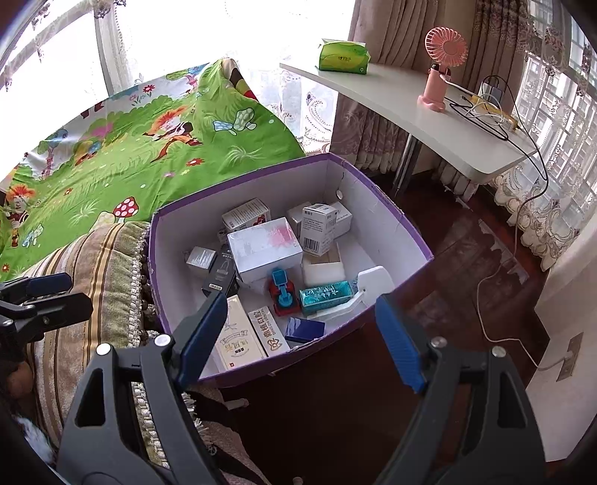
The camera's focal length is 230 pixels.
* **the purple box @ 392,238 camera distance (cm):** 31
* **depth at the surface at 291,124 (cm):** 89
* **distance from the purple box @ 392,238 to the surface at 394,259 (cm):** 3
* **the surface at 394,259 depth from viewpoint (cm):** 32
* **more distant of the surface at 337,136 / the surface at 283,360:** surface at 337,136
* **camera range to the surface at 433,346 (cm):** 7
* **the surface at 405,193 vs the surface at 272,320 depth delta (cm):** 103
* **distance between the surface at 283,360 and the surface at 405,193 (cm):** 136
